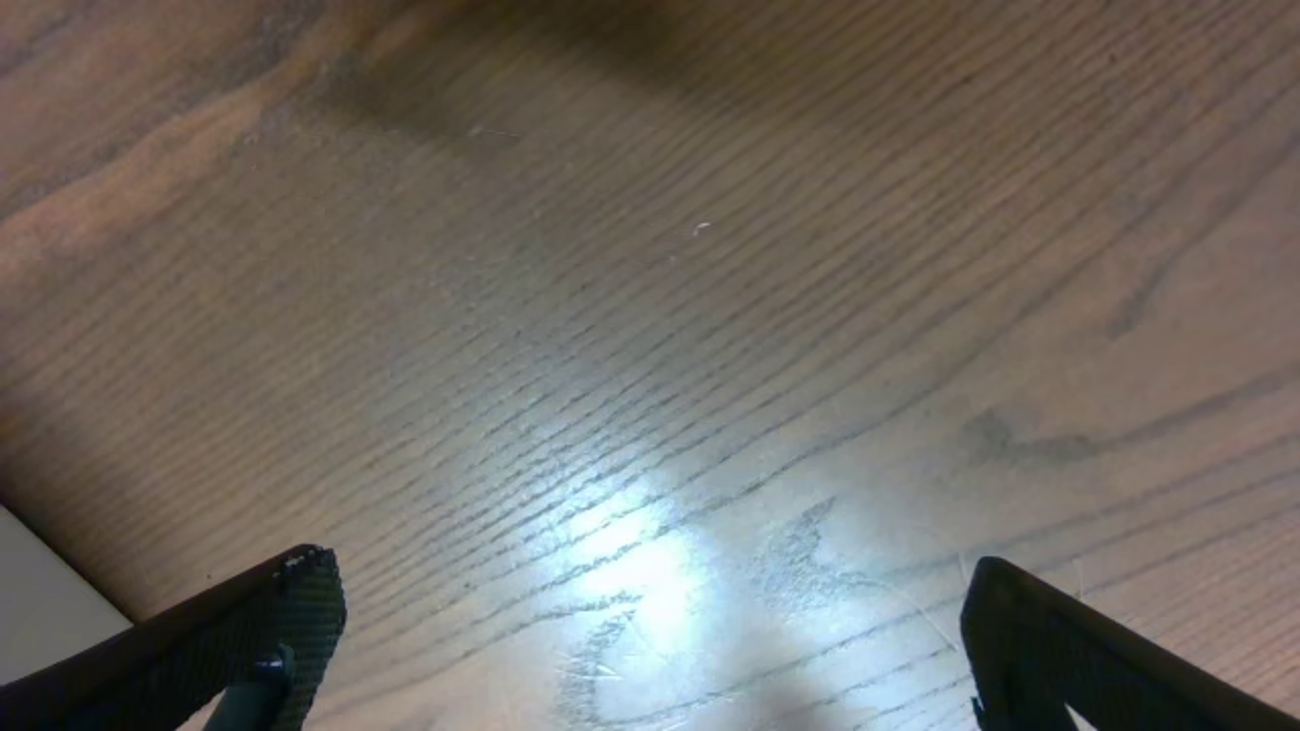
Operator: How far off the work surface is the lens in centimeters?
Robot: 19.1 cm
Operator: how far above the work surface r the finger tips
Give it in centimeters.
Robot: 11.0 cm
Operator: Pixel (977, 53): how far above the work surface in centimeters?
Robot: 0.0 cm
